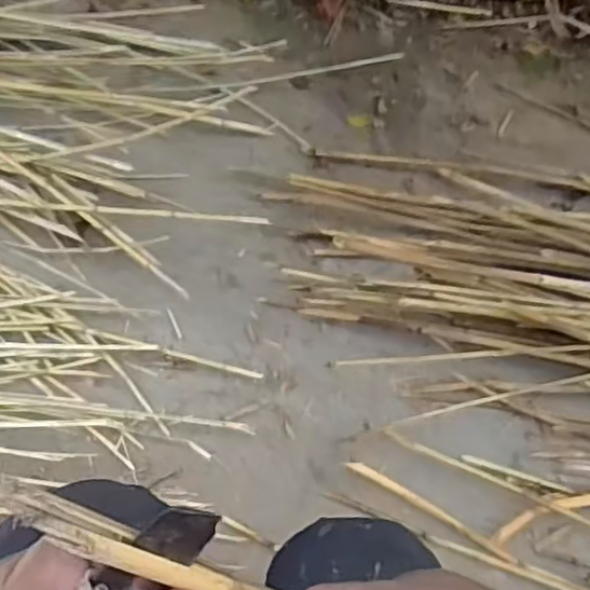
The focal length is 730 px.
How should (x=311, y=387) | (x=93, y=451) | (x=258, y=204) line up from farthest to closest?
(x=258, y=204) > (x=311, y=387) > (x=93, y=451)

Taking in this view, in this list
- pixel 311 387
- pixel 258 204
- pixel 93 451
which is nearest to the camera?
pixel 93 451

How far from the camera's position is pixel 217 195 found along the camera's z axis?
1.130 meters

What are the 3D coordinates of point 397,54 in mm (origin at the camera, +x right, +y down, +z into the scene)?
(163, -397, 1359)

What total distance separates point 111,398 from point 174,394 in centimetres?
8.3

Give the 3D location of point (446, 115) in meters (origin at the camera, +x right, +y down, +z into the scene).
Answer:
(0.238, -0.283, 1.311)

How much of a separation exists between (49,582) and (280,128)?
1.064 metres

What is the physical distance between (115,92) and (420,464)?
0.747m

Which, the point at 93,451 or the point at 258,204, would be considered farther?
the point at 258,204

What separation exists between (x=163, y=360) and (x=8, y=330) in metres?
0.213

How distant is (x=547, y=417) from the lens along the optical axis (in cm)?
100.7

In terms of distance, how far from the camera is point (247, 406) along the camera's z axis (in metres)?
0.954

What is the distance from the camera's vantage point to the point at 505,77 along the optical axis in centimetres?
139.0

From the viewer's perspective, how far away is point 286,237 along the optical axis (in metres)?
1.118

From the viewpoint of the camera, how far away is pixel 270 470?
3.021ft

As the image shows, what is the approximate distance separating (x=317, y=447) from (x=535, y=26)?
2.979ft

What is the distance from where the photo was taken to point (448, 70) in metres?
1.369

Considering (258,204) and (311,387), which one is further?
(258,204)

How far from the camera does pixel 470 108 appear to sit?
1327 mm

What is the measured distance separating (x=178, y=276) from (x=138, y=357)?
0.483 feet

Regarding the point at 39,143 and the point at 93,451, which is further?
the point at 39,143

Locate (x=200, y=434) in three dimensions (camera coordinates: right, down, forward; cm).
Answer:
(-12.6, 18.4, 92.3)

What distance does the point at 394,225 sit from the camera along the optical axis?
116.4 cm
